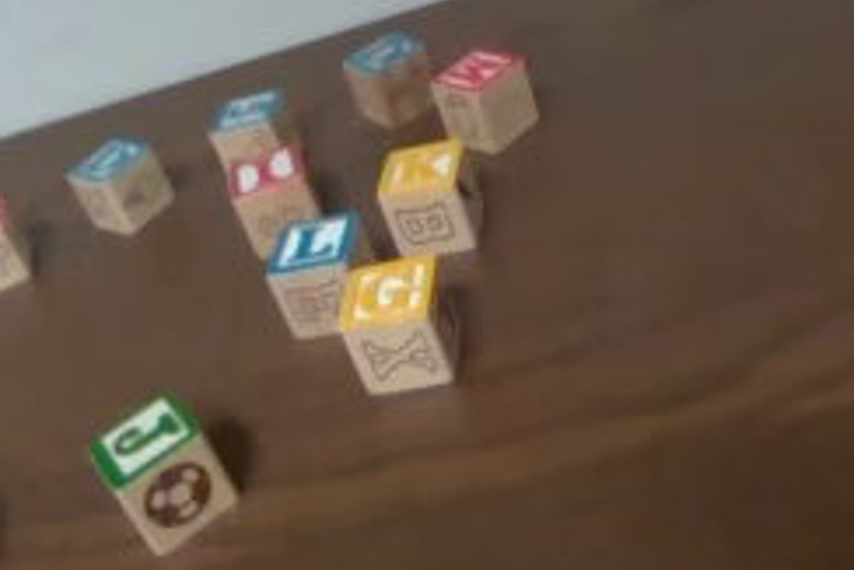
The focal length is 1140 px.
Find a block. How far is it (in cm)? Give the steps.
Position in the image: (159, 463)
Edge pixels: (130, 421), (202, 529)
Apparent span = sqrt((202 - 130)**2 + (529 - 421)**2) = 130 px
Real span ~ 3.9 cm
Distance from the camera = focal length * real span / apparent span = 1140 * 3.9 / 130 = 34.2 cm
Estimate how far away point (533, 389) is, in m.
0.35
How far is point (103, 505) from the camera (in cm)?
36.4
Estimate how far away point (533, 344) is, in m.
0.36
